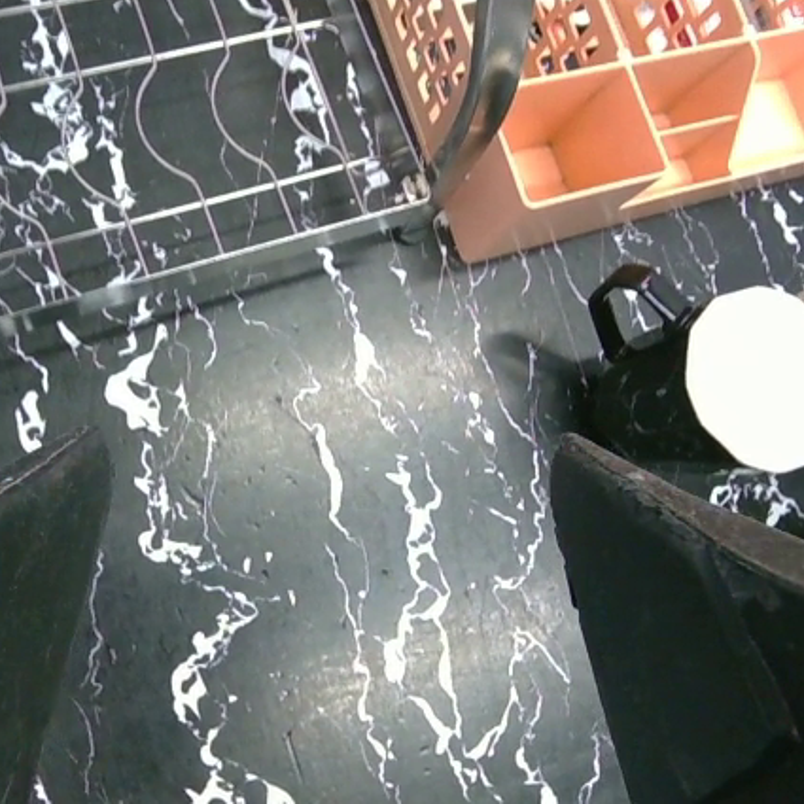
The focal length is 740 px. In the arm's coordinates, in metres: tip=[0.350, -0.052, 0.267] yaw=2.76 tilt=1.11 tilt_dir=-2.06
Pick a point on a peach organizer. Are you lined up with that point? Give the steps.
Peach organizer: at (687, 76)
Going straight down, the gripper lands at: (236, 495)
Gap right in the picture ≈ 0.240 m
Gap up in the picture ≈ 0.234 m
Picture right, in the arm's axes = (cos(yaw), sin(yaw)) = (cos(2.76), sin(2.76)) = (-0.928, 0.372)
Picture up, in the arm's axes = (-sin(yaw), cos(yaw)) = (-0.372, -0.928)
Move = gap right × picture right + gap up × picture up = 0.240 × (-0.928, 0.372) + 0.234 × (-0.372, -0.928) = (-0.310, -0.128) m
Goal = tip + move = (0.350, -0.052) + (-0.310, -0.128) = (0.040, -0.180) m
Distance to move = √((-0.310)² + (-0.128)²) = 0.335 m
Lined up (within 0.02 m)? 0.335 ≥ 0.02, so no
